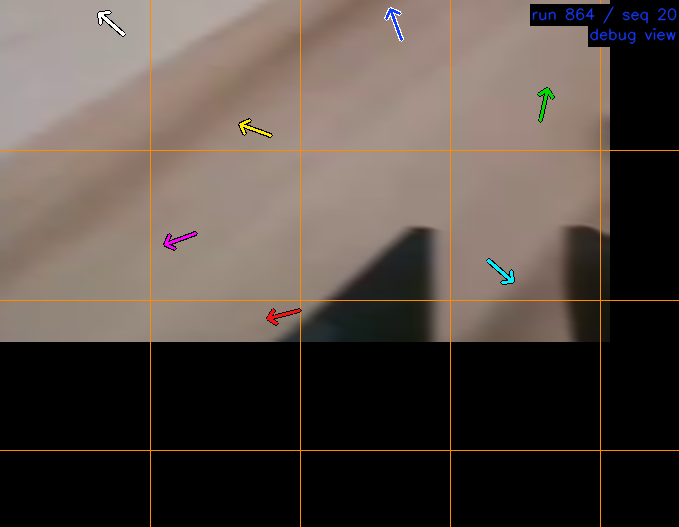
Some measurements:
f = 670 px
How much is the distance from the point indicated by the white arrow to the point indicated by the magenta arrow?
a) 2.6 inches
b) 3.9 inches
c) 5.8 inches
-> a
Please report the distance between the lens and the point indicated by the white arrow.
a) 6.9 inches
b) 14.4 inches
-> a
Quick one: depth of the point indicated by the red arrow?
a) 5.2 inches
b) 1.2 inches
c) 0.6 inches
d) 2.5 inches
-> a
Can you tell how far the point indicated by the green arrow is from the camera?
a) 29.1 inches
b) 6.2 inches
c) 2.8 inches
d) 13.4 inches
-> b
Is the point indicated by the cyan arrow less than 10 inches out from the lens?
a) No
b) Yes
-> b
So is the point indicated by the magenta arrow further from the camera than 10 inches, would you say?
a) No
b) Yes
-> a
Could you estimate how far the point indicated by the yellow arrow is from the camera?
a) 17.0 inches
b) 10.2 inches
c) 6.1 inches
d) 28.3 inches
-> c
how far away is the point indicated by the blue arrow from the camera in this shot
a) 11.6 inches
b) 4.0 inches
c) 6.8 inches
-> c
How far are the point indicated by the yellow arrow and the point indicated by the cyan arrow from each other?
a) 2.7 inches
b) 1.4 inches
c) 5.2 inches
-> a
